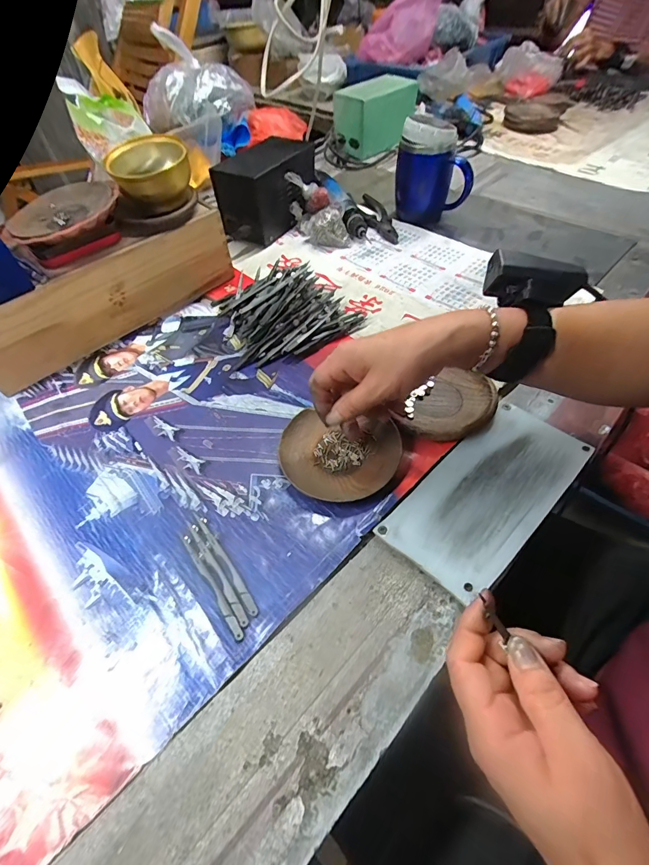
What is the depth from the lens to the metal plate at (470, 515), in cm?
34.5
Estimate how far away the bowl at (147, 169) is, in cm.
48.2
